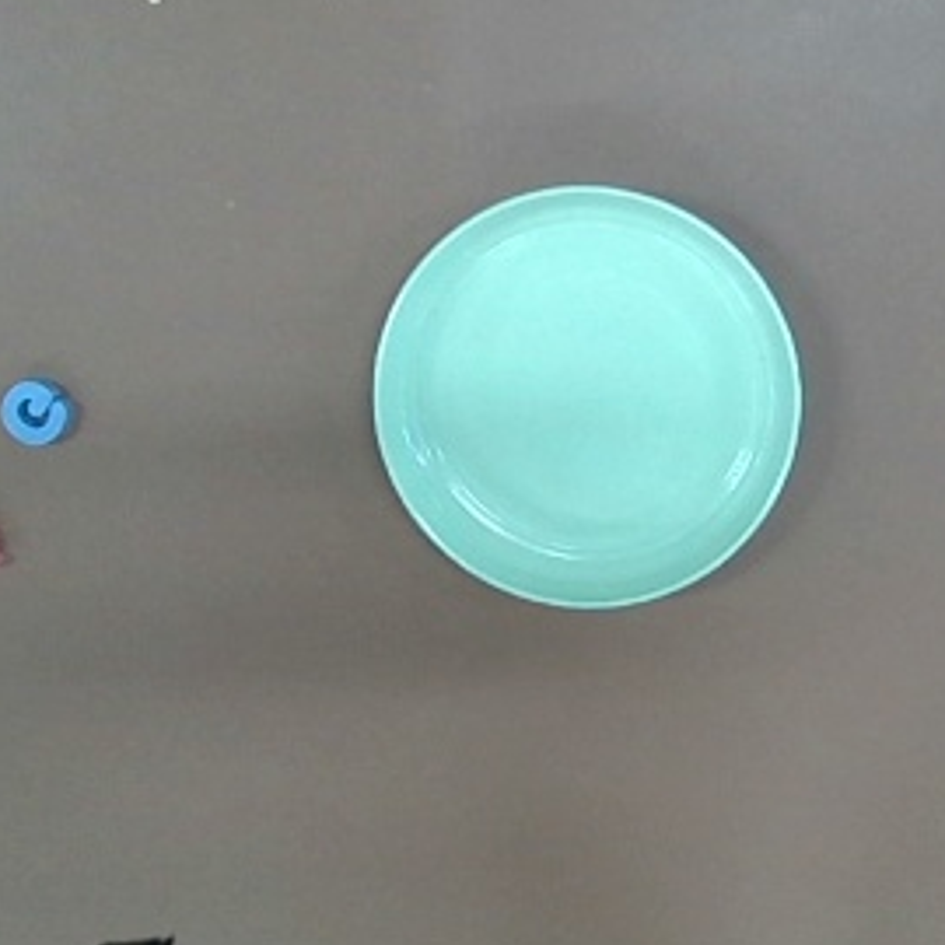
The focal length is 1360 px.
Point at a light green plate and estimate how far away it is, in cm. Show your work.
Location: (589, 383)
Edge pixels: (376, 397), (799, 397)
Size in the image = 799 - 376 = 423 px
True size ≈ 19.8 cm
Distance from the camera = focal length · true size / size in the image = 1360 · 19.8 / 423 = 63.7 cm
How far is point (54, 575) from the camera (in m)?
0.685
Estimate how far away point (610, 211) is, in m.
0.624
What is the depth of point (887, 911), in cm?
70.6
